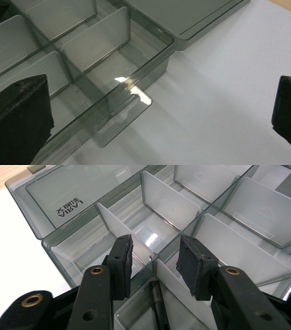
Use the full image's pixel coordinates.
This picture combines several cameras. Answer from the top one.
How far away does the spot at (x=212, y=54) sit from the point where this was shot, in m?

roughly 0.208 meters

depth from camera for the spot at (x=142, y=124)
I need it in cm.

roughly 17.2 centimeters

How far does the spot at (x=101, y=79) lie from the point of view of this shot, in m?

roughly 0.190 meters

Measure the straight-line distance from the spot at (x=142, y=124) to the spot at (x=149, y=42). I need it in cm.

roughly 6.5 centimeters

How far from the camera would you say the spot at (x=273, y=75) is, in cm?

roughly 19.8 centimeters

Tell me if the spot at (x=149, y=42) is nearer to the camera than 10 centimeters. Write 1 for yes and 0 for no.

0

